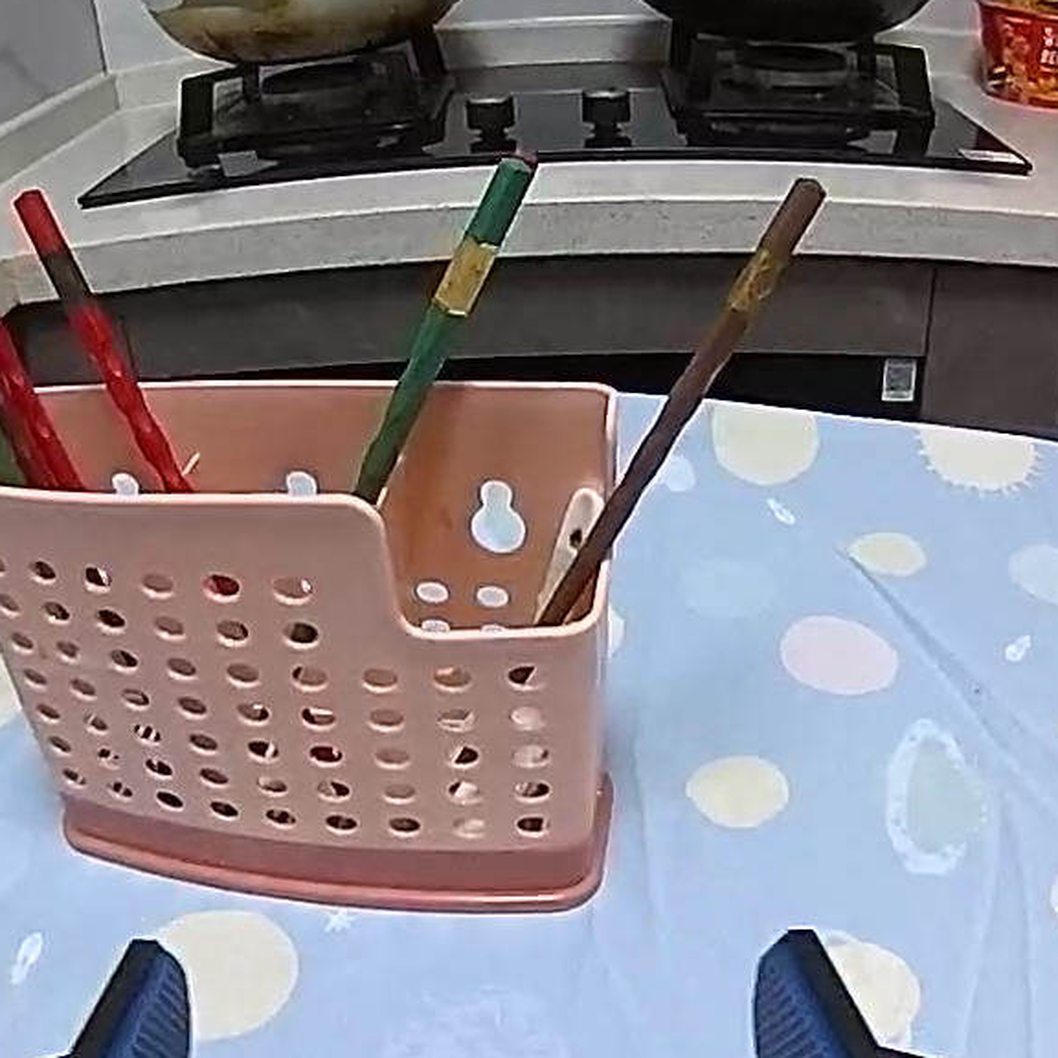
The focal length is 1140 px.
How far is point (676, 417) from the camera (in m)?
0.280
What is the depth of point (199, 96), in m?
0.889
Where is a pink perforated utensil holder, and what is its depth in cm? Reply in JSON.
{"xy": [276, 684], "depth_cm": 29.7}
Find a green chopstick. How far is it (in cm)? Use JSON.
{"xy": [511, 179], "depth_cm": 24.9}
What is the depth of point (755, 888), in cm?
33.9
